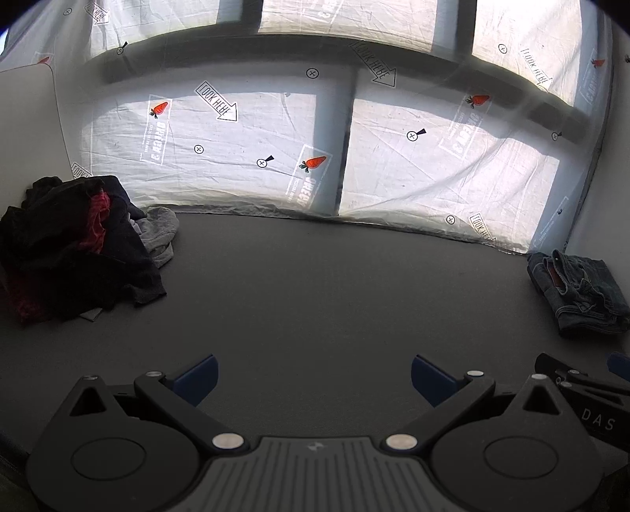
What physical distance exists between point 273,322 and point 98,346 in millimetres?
326

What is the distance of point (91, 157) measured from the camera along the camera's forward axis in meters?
0.662

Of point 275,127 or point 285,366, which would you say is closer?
point 285,366

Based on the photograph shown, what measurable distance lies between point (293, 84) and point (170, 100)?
34.0 centimetres

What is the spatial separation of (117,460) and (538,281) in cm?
83.2

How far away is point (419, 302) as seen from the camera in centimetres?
58.5

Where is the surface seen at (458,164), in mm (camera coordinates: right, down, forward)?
(394, -338, 693)

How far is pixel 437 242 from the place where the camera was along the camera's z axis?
31.53 inches

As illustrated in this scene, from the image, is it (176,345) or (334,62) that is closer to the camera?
(176,345)

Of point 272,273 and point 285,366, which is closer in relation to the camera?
point 285,366

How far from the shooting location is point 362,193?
0.778 meters

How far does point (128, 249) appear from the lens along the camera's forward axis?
525mm

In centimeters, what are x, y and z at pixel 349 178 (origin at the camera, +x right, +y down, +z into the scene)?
(9.3, -29.3, 75.1)

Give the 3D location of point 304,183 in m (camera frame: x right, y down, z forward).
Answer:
(-0.028, -0.285, 0.778)

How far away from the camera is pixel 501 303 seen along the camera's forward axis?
1.995 feet

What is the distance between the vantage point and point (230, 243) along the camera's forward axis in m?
0.694

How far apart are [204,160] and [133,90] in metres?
0.327

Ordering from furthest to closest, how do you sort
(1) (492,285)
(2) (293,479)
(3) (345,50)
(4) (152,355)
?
(1) (492,285) → (3) (345,50) → (4) (152,355) → (2) (293,479)

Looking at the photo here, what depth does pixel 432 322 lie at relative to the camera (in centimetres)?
54.2

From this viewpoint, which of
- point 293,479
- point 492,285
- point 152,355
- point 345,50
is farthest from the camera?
point 492,285

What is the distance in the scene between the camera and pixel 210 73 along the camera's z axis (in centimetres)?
56.7

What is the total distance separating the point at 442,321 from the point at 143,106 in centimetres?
94.3

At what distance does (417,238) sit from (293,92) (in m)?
0.520
